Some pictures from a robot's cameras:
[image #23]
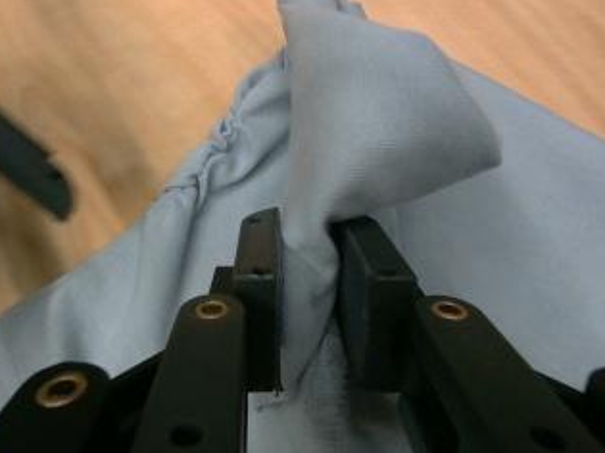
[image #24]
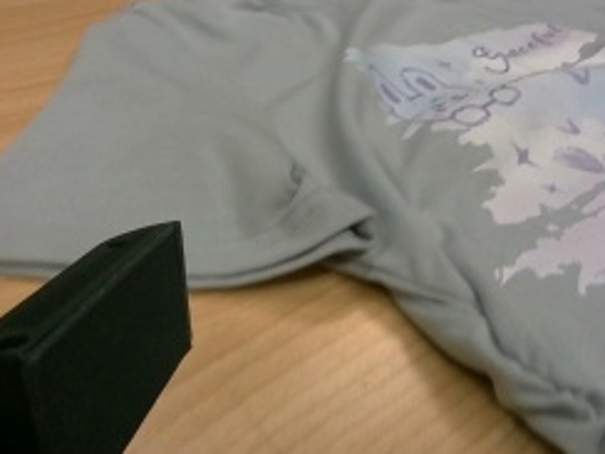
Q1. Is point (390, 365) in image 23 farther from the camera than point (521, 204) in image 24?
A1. No.

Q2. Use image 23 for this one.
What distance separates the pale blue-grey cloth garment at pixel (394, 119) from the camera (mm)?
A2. 93 mm.

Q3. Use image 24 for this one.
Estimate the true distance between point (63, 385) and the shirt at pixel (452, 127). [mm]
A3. 193 mm.

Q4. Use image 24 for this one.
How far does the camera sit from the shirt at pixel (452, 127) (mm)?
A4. 225 mm.

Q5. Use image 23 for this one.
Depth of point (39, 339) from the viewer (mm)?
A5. 159 mm.

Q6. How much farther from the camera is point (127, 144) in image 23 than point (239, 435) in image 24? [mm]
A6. 44 mm.

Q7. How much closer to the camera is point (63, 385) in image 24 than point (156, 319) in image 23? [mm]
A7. 85 mm.

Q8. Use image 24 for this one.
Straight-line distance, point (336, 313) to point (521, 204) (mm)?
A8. 95 mm.

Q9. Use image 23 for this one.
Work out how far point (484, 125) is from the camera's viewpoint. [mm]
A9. 95 mm.

